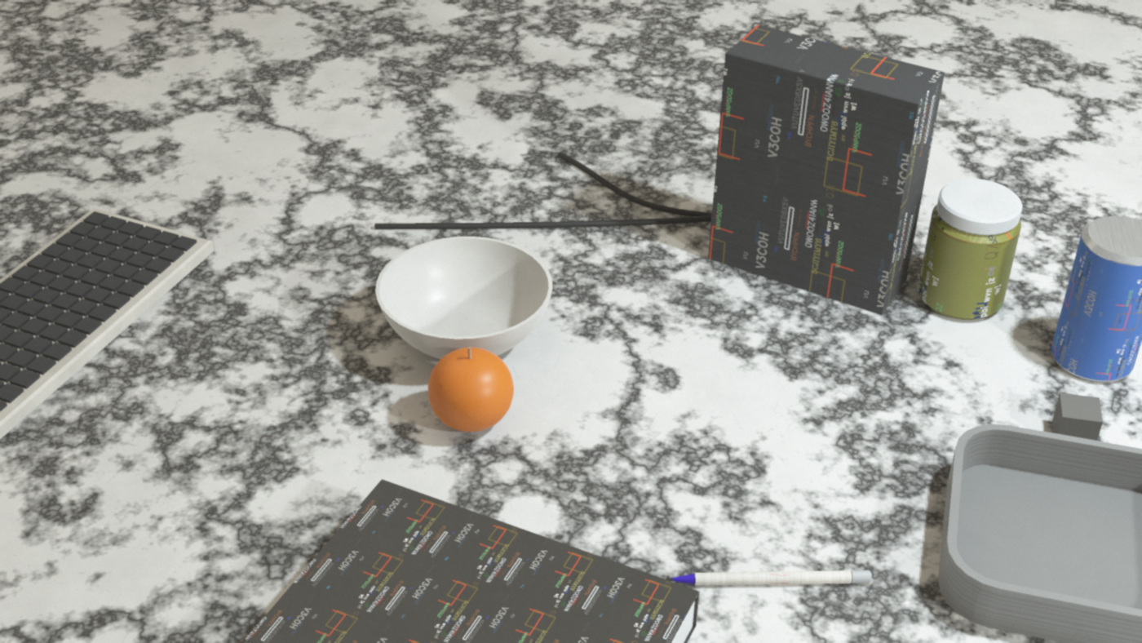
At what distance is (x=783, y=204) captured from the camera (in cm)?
125.6

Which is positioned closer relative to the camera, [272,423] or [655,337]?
[272,423]

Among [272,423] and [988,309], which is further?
[988,309]

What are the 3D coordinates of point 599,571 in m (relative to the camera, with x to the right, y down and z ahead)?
(0.019, 0.165, 0.976)

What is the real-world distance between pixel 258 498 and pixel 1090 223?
67.1cm

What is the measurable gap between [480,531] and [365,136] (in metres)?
0.610

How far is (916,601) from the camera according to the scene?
3.294ft

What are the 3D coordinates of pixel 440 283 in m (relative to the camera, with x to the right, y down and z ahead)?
(-0.111, -0.032, 1.259)

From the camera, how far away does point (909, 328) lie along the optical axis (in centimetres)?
125.1

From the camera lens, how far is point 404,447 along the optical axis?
44.16 inches

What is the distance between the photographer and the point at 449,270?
126.2 centimetres

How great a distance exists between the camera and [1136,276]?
112.9 centimetres

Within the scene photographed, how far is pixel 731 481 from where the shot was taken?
109.6 centimetres

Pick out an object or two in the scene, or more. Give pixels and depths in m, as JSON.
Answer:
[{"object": "box", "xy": [821, 165], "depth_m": 1.217}, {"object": "book", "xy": [467, 584], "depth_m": 0.965}]

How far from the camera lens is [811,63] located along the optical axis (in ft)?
3.920

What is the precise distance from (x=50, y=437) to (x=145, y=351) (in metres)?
0.118

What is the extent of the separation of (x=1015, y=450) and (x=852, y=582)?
0.182 meters
